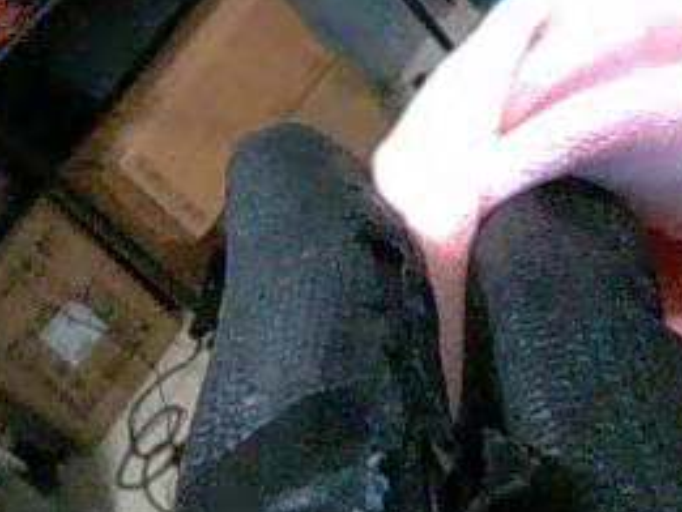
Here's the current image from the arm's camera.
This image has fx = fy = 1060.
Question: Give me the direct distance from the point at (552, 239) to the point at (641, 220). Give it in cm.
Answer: 1.1 centimeters

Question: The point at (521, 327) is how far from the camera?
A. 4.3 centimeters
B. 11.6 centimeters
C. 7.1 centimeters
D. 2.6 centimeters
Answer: C.

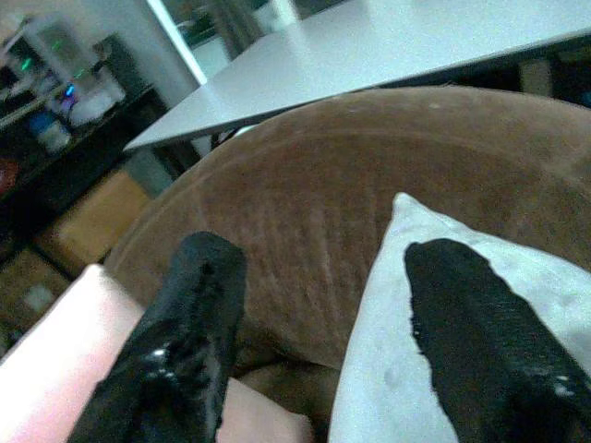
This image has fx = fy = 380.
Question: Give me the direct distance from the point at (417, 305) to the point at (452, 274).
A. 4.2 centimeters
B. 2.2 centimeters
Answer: B.

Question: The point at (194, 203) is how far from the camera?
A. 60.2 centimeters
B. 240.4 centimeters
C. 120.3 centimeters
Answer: A.

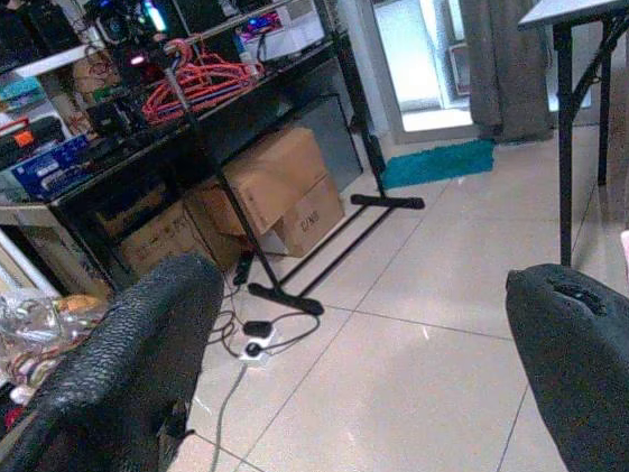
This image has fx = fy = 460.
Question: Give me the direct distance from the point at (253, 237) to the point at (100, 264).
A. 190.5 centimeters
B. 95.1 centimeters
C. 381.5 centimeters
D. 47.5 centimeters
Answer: D.

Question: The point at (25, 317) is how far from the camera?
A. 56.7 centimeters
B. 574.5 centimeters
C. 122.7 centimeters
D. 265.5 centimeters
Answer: C.

